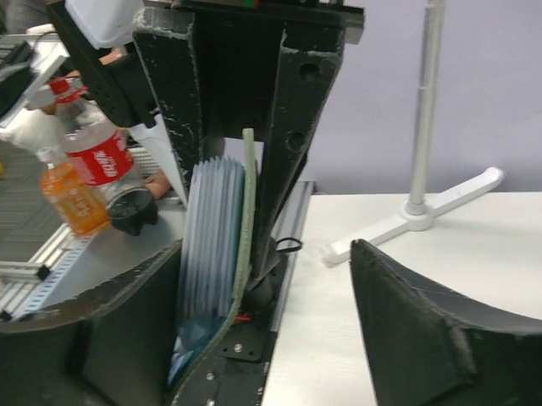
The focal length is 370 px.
depth difference (the spot at (6, 173) farther than the spot at (179, 67)): 300.9 cm.
nearest to cam (the spot at (22, 166)|the spot at (373, 343)): The spot at (373, 343).
the spot at (214, 119) z distance from camera: 17.1 cm.
camera depth of the spot at (512, 171): 67.5 cm.
d(the spot at (179, 67), the spot at (214, 119)): 4.1 cm.
the spot at (6, 173) / the spot at (512, 171) distance: 368.5 cm.
